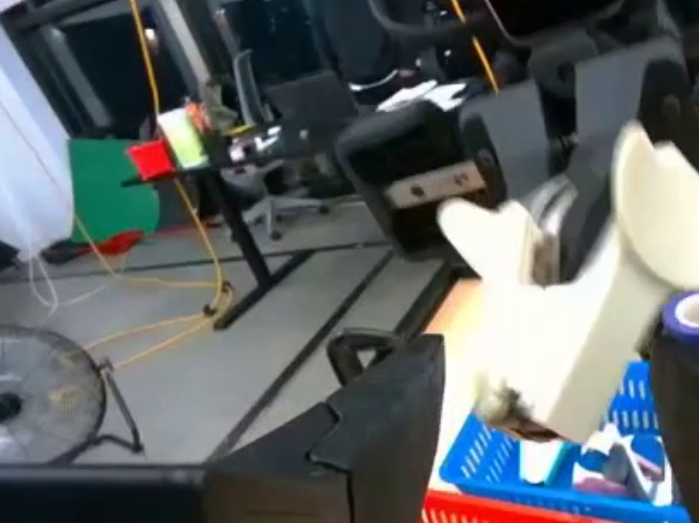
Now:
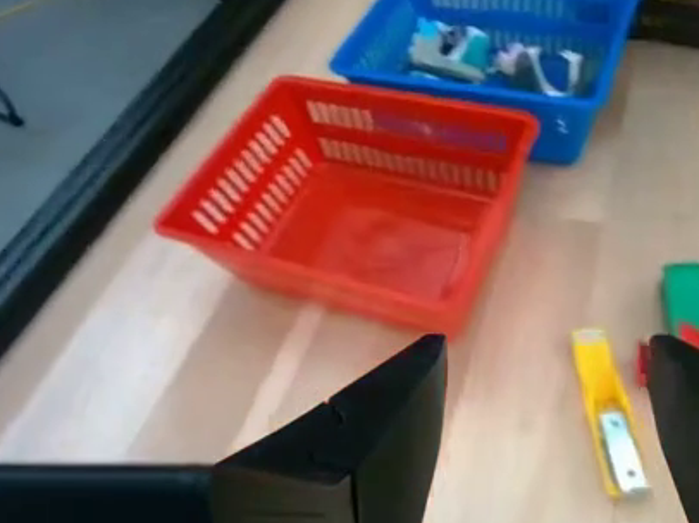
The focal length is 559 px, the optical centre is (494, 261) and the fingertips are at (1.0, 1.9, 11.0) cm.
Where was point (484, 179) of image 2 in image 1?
out of view
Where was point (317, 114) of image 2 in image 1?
[428, 519]
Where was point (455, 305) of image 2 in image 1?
out of view
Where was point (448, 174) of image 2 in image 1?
out of view
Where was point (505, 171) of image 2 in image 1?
out of view
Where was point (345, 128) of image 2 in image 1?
out of view
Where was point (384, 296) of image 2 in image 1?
out of view
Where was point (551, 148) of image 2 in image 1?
out of view
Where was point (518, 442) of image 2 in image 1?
out of view
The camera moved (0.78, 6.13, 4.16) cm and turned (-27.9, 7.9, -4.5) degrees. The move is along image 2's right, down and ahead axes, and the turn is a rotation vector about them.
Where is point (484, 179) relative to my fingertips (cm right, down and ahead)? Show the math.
Match in image 1: out of view, so can't triangulate
Depth ≈ 30.5 cm
Right of the camera = (x - centre x) * depth / focal length = (484 - 494) * 30.5 / 559 = -0.5 cm
Down from the camera = (y - centre y) * depth / focal length = (179 - 261) * 30.5 / 559 = -4.5 cm
From the fingertips = (right, down, depth) - fingertips = (-0.5, -4.5, 30.5) - (1.0, 1.9, 11.0) = (-1.5, -6.4, 19.5) cm
Is that point where the fingertips would close? no
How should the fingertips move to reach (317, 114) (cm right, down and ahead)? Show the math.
Match in image 1: (428, 519)
Lens distortion: small
Corrected for the turn = (428, 519) rotated by (27.9, -7.9, 4.5) degrees = (348, 225)
Shift in y = 225 - 114 = 111 px
Pixels from centre = 225 - 261 = -36 px
Depth = (focal length * move down - pixels from centre * move ahead) / shift = (559 * 6.13 - (-36) * 4.16) / 111 = (3426.67 - (-149.76)) / 111 = 3576.43 / 111 = 32.2 cm
Right of the camera = (x - centre x) * depth / focal length = (317 - 494) * 32.2 / 559 = -10.2 cm
Down from the camera = (y - centre y) * depth / focal length = (114 - 261) * 32.2 / 559 = -8.5 cm
From the fingertips = (right, down, depth) - fingertips = (-10.2, -8.5, 32.2) - (1.0, 1.9, 11.0) = (-11.2, -10.4, 21.2) cm
Is that point where the fingertips would close? no
